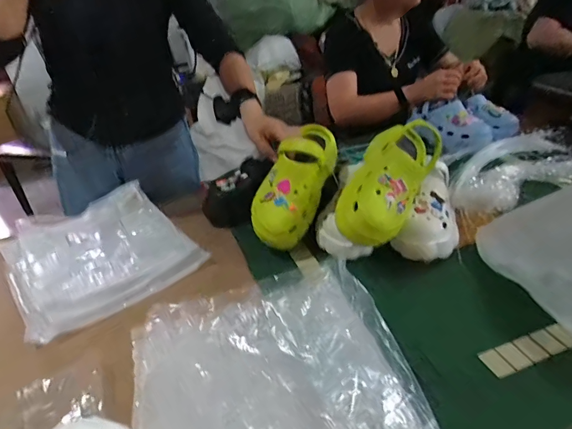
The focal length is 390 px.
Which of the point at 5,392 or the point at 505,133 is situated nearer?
the point at 5,392

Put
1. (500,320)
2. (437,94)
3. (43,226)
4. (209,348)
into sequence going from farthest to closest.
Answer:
(437,94) > (43,226) > (500,320) > (209,348)

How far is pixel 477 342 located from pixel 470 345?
0.53 inches

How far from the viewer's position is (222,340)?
603 mm

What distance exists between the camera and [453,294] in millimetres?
753

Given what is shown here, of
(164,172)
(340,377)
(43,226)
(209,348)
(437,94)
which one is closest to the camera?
(340,377)

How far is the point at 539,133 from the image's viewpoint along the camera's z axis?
1188mm

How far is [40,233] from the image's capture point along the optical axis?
893 millimetres

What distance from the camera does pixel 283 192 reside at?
73.7 centimetres

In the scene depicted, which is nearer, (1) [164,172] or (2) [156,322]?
(2) [156,322]

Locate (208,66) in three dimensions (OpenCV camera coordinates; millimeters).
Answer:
(-202, -385, 1013)

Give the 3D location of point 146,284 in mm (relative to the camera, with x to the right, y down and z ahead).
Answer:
(-267, 134, 742)

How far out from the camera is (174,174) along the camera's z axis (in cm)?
109.5

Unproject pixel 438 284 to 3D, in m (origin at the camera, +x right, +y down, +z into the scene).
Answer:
(0.297, 0.136, 0.768)

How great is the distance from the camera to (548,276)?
24.93 inches

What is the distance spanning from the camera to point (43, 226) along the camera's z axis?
91.1 cm

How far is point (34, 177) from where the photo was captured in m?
2.487

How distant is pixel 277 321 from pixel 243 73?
0.561m

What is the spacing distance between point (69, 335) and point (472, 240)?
0.777 meters

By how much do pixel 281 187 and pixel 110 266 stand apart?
14.64 inches

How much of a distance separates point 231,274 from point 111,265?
23.9 cm

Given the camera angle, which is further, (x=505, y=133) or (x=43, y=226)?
(x=505, y=133)

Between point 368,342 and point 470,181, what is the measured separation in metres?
0.514
